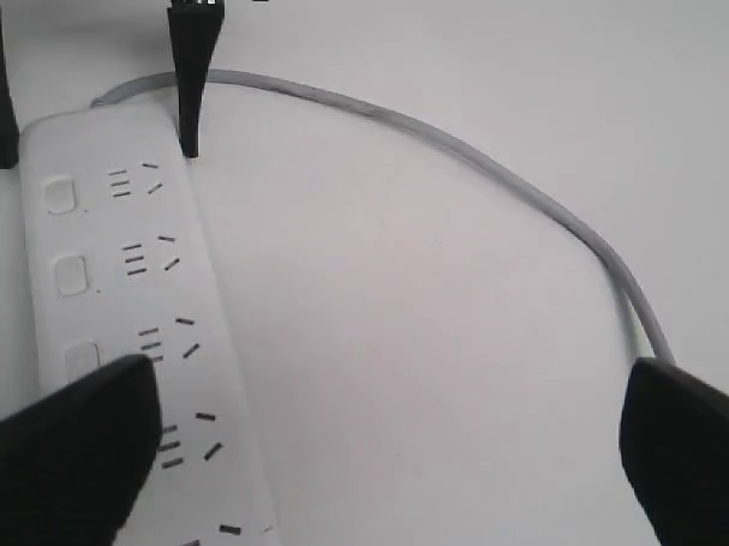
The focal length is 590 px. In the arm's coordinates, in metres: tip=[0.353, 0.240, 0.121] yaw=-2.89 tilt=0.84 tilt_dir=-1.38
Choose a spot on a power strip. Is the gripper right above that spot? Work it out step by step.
Power strip: pixel (124, 281)
Spot straight below the gripper: (357, 498)
Error right in the picture ≈ -0.100 m
Error up in the picture ≈ 0.080 m
Picture right, in the arm's axes = (cos(yaw), sin(yaw)) = (cos(-2.89), sin(-2.89)) = (-0.969, -0.249)
Picture up, in the arm's axes = (-sin(yaw), cos(yaw)) = (0.249, -0.969)
Move = error right × picture right + error up × picture up = -0.100 × (-0.969, -0.249) + 0.080 × (0.249, -0.969) = (0.117, -0.053) m
Target = tip + move = (0.353, 0.240) + (0.117, -0.053) = (0.470, 0.187) m
Distance to move = √(0.117² + (-0.053)²) = 0.128 m
Lined up (within 0.02 m)? 0.128 ≥ 0.02, so no
